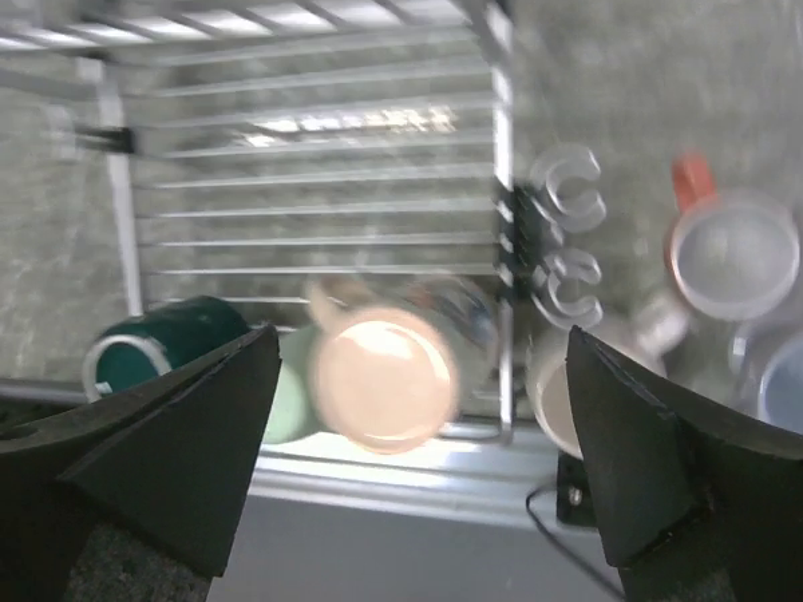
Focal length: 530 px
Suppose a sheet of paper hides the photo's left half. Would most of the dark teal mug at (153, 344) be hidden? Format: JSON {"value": "yes"}
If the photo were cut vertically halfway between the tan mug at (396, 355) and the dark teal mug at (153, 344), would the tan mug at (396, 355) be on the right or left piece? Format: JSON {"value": "right"}
